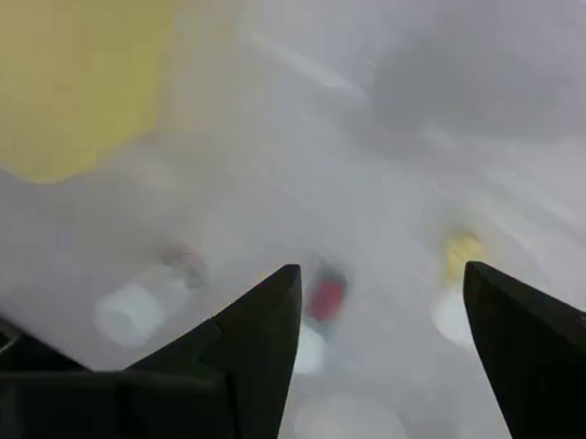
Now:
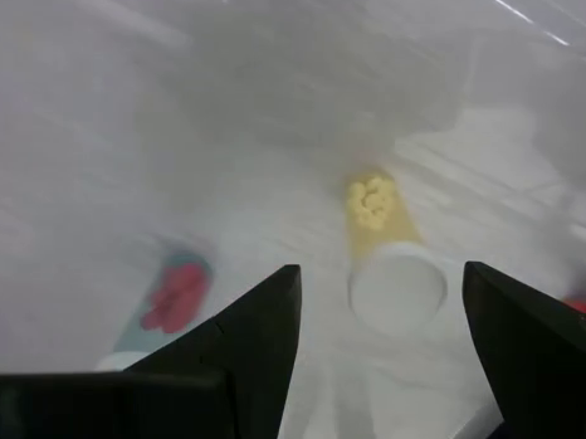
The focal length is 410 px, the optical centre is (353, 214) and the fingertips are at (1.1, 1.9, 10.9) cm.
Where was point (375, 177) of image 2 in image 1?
[467, 237]
